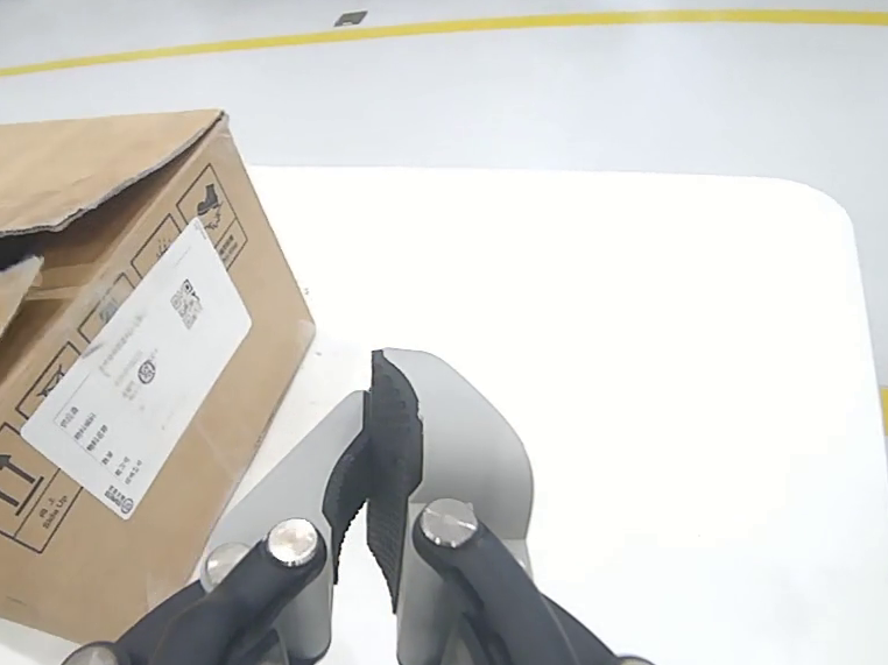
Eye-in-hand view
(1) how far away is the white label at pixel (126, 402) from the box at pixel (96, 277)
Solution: They're about 55 mm apart.
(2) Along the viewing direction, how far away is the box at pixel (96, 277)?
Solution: 219 mm.
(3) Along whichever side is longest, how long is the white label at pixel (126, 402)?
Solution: 123 mm.
